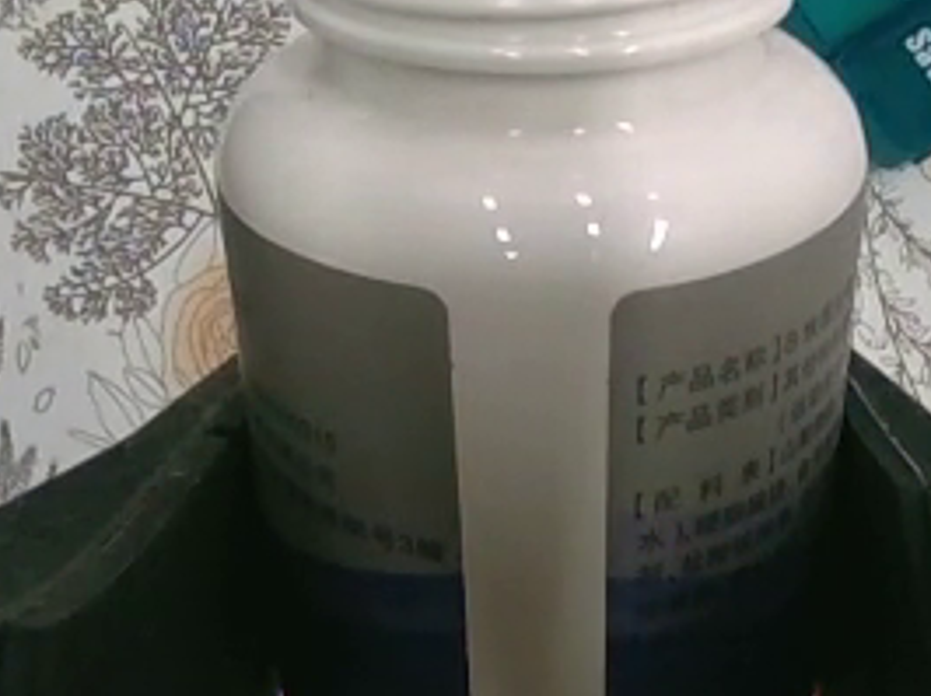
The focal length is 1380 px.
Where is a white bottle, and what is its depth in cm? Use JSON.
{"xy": [544, 187], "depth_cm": 8.8}
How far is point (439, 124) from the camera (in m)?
0.09
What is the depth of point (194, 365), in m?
0.29
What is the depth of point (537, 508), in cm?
9.5
